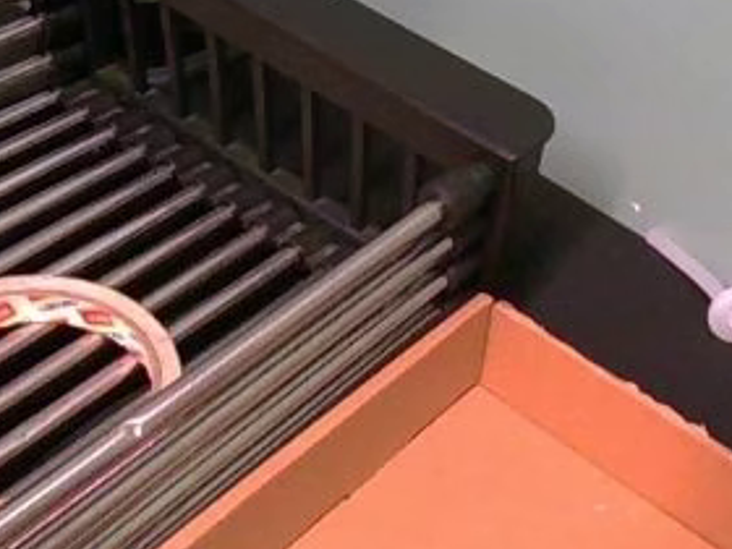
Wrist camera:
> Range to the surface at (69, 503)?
About 232 mm
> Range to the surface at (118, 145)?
About 428 mm
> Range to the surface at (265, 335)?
About 262 mm
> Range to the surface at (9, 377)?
About 346 mm
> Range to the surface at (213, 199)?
About 404 mm
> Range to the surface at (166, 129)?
About 429 mm
